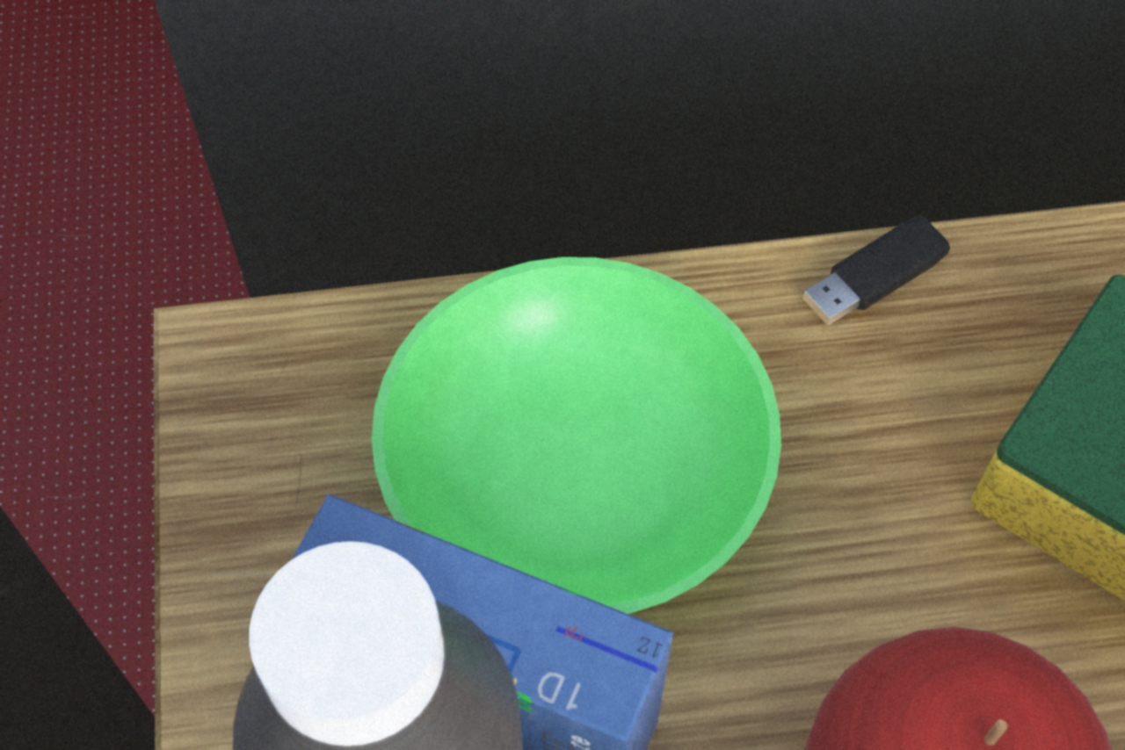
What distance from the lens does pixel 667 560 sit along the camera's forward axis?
42.3 cm

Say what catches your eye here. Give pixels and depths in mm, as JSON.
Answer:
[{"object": "bowl", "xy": [581, 429], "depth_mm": 451}]

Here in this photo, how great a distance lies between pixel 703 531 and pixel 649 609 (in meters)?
0.026

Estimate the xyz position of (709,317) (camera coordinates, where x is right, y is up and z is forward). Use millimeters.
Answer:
(42, 16, 444)

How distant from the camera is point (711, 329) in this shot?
0.445m

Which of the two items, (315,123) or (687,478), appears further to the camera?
(315,123)

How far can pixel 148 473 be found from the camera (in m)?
1.402

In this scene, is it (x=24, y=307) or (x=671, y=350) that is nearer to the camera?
(x=671, y=350)

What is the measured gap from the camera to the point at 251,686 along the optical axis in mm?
286

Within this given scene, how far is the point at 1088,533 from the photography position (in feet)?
1.357

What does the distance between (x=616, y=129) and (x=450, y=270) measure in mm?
128

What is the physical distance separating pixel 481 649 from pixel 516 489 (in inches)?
5.98

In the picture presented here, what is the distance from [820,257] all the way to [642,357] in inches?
2.75

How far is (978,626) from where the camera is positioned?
42.5cm

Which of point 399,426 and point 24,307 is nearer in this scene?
point 399,426

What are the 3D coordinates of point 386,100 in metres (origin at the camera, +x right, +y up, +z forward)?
(-0.075, 0.117, 0.673)

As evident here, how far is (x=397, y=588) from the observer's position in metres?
0.254

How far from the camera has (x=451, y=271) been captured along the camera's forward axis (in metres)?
0.792
